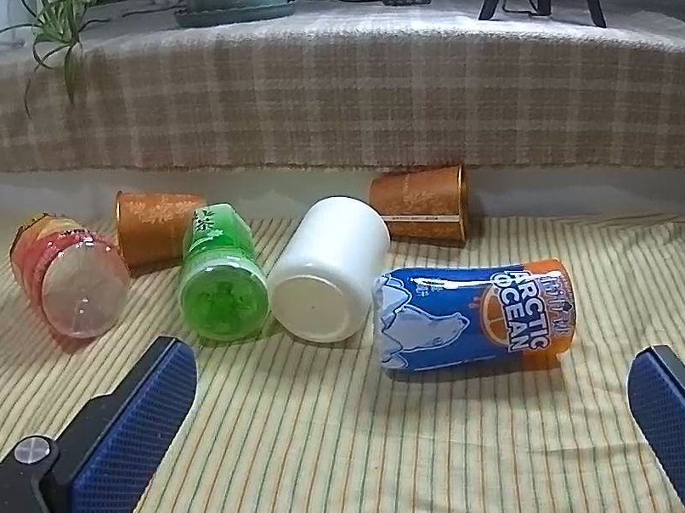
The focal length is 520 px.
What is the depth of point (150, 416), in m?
0.084
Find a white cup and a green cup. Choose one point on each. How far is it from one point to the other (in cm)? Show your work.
White cup: pixel (330, 279), depth ≈ 34.0 cm
Green cup: pixel (222, 284), depth ≈ 34.6 cm
Offset in the image plane ≈ 7.9 cm
Depth offset = 34.6 − 34.0 = 0.6 cm
Total distance = √(offset in the image plane² + depth offset²) = √(7.9² + 0.6²) = 7.9 cm
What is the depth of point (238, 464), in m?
0.263
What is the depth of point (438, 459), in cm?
27.3
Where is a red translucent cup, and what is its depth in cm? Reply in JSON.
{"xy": [70, 284], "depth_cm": 33.0}
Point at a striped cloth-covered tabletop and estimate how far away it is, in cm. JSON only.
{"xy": [404, 492], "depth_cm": 25.1}
